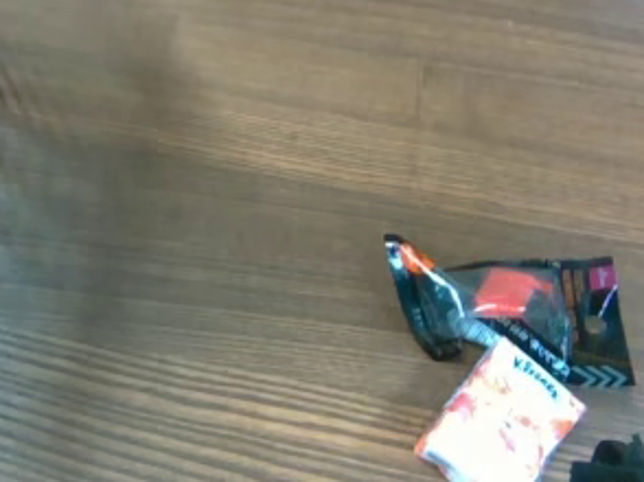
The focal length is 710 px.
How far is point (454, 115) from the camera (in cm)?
45.1
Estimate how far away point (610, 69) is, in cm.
47.6
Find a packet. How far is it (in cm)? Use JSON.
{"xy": [513, 412], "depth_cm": 34.7}
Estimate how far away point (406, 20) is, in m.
0.479
